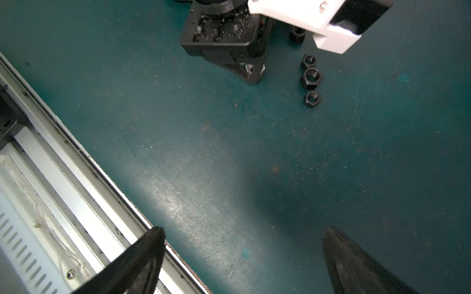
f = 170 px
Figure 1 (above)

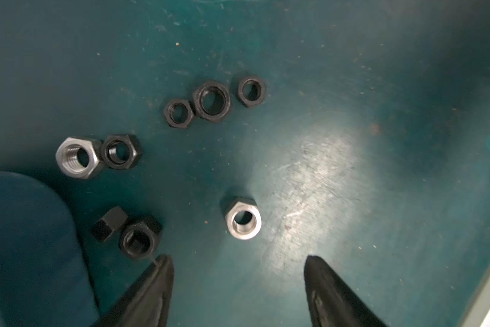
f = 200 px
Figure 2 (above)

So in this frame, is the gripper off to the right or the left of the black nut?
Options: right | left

right

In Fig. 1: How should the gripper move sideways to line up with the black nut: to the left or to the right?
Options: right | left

right

